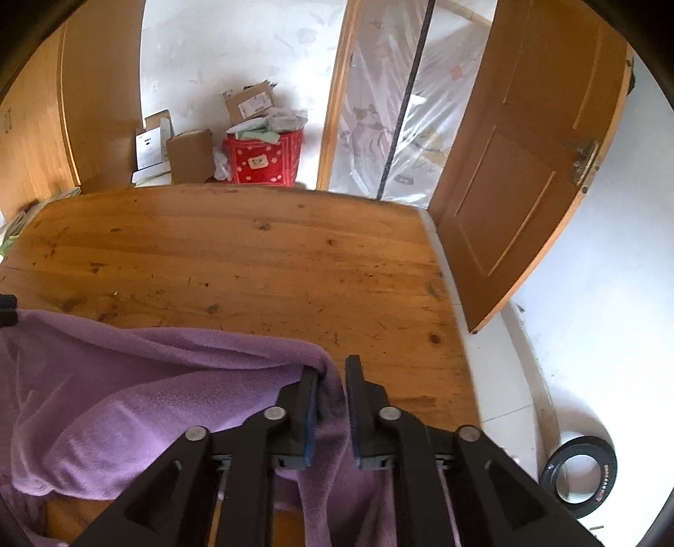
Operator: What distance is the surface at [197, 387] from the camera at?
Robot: 0.125 m
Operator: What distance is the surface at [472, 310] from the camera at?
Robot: 1.099 m
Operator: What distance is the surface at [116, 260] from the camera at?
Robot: 0.198 m
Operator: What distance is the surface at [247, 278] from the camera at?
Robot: 0.212 m
